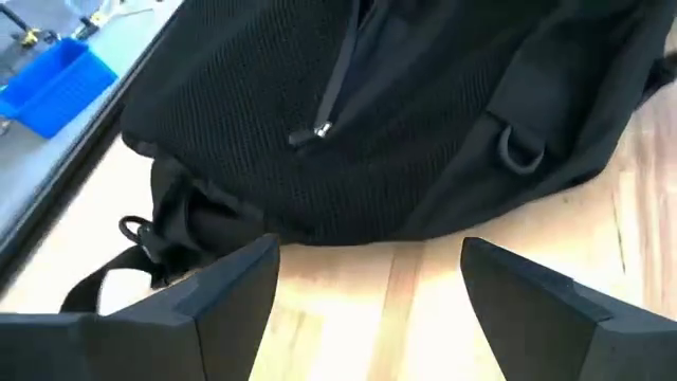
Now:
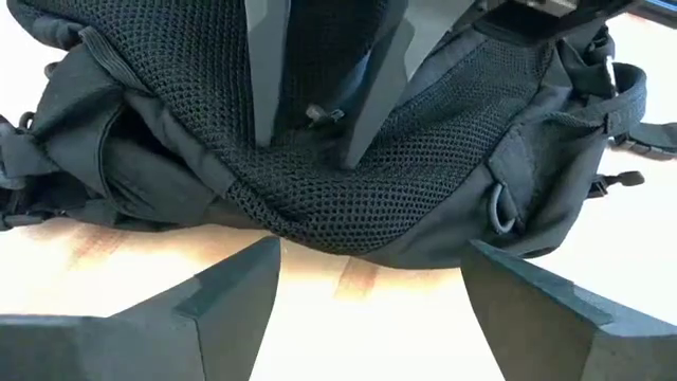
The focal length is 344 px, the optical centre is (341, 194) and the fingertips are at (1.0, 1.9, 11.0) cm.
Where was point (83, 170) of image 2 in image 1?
[182, 239]
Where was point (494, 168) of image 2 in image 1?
[497, 112]
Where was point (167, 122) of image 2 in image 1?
[213, 188]
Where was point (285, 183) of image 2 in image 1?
[298, 203]
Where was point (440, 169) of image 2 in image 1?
[436, 138]
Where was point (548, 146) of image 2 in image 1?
[579, 47]
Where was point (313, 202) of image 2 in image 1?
[323, 211]
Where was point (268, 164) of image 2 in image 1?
[283, 192]
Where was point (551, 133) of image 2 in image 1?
[578, 32]
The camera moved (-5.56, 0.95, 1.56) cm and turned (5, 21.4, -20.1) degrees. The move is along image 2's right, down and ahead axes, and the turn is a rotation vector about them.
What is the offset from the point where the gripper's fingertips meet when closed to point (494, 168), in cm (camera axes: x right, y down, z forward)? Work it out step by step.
Same point in image 1: (497, 112)
Lens distortion: small
With the camera's turn undone = (497, 112) rotated by (-5, -21.4, 20.1) degrees = (372, 180)
Disparity in x = 372 - 494 = -122 px
Pixels from centre = 372 - 341 = 31 px
Depth = (focal length × move right - pixels from centre × move ahead) / disparity = (344 × (-5.56) - 31 × 1.56) / (-122) = (-1912.64 - 48.36) / (-122) = -1961 / (-122) = 16.1 cm
Right of the camera = (x - centre x) × depth / focal length = (494 - 341) × 16.1 / 344 = 7.2 cm
Down from the camera = (y - centre y) × depth / focal length = (168 - 194) × 16.1 / 344 = -1.2 cm
Offset = (right, down, depth) - fingertips = (7.2, -1.2, 16.1) - (1.0, 1.9, 11.0) = (6.2, -3.1, 5.1) cm
Would closing now pinch that exact spot? no
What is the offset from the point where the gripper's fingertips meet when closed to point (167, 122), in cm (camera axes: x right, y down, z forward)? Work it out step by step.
Same point in image 1: (213, 188)
Lens distortion: small
With the camera's turn undone = (213, 188) rotated by (-5, -21.4, 20.1) degrees = (45, 139)
Disparity in x = 45 - 167 = -122 px
Pixels from centre = 45 - 341 = -296 px
Depth = (focal length × move right - pixels from centre × move ahead) / disparity = (344 × (-5.56) - (-296) × 1.56) / (-122) = (-1912.64 - (-461.76)) / (-122) = -1450.88 / (-122) = 11.9 cm
Right of the camera = (x - centre x) × depth / focal length = (167 - 341) × 11.9 / 344 = -6.0 cm
Down from the camera = (y - centre y) × depth / focal length = (122 - 194) × 11.9 / 344 = -2.5 cm
Offset = (right, down, depth) - fingertips = (-6.0, -2.5, 11.9) - (1.0, 1.9, 11.0) = (-7.0, -4.4, 0.9) cm
Would closing now pinch that exact spot? no
